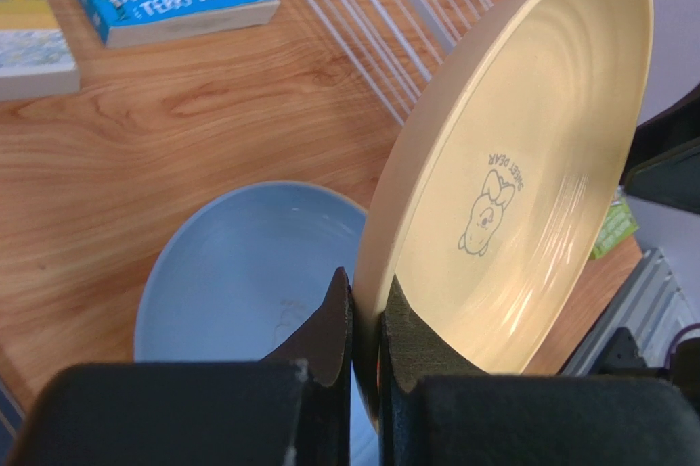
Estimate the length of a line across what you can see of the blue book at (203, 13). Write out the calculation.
Real span ≈ 13.0 cm
Edge pixels: (86, 13), (273, 13)
Span in the image = 273 - 86 = 187 px
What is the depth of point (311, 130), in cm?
35.9
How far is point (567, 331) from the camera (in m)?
0.487
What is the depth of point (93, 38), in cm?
27.9
